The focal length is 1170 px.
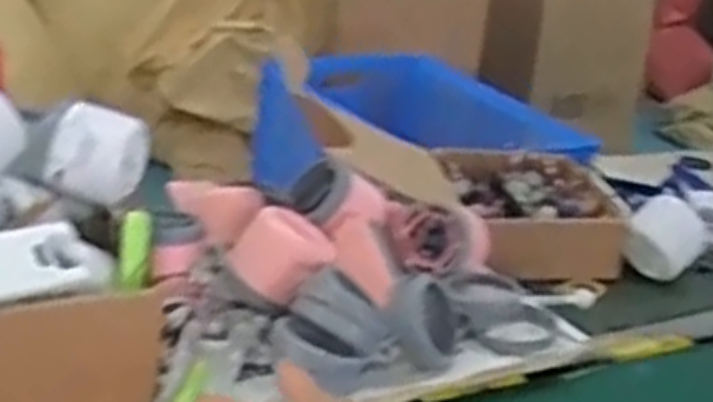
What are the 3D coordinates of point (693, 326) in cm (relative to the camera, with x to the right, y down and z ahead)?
(25.8, 9.6, 87.8)

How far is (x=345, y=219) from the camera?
83.1 centimetres

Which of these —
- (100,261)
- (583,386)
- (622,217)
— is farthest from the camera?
(622,217)

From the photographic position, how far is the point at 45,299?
0.636 m

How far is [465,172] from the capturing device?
102.2 cm

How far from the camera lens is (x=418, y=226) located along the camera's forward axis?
2.787ft

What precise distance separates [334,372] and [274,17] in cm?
226.2

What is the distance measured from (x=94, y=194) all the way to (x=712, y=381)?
45.9cm

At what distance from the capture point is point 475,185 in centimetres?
99.3

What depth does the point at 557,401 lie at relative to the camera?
2.578 feet

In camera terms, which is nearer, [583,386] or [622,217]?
[583,386]

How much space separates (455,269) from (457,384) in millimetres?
106

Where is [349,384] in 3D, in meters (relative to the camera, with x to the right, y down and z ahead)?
(-0.004, 0.109, 0.702)

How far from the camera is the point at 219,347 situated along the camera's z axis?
727 mm

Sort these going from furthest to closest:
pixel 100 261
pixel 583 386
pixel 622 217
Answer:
1. pixel 622 217
2. pixel 583 386
3. pixel 100 261

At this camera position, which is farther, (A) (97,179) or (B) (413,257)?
(B) (413,257)

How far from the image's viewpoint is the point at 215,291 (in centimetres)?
76.5

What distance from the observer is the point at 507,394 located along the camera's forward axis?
0.777 meters

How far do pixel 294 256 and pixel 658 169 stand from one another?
56.5 cm

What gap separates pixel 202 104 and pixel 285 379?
6.604 ft

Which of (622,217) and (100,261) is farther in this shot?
(622,217)

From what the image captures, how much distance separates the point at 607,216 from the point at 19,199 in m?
0.476

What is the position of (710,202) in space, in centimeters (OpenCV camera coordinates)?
(33.3, 0.2, 107.5)
